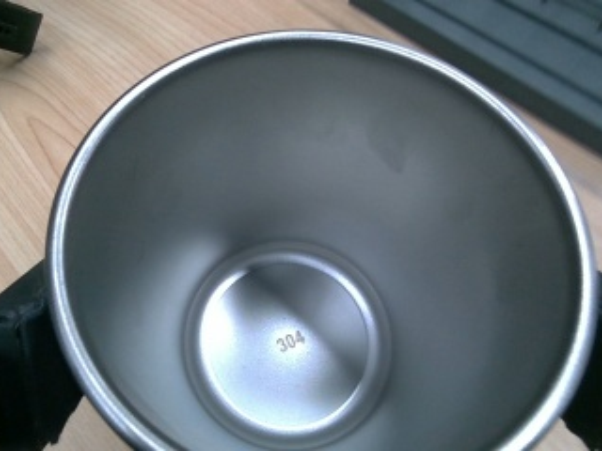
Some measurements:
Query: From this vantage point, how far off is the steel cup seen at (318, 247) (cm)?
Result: 11.4 centimetres
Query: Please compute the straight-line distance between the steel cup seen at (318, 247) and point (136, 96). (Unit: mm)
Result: 62 millimetres
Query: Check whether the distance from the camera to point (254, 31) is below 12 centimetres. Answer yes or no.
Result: no
